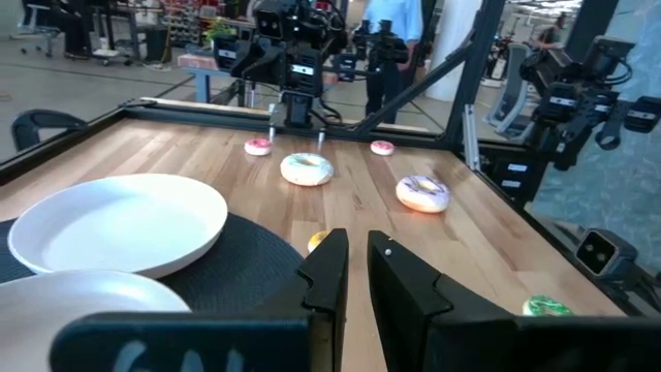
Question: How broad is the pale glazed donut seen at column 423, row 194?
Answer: About 8.1 cm, judging by the image.

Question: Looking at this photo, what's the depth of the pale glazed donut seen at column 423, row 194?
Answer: 49.2 cm, roughly.

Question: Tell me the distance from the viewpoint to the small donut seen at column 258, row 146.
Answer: 61.8 cm from the camera.

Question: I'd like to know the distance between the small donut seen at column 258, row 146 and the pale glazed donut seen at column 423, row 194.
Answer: Somewhere around 31.1 cm.

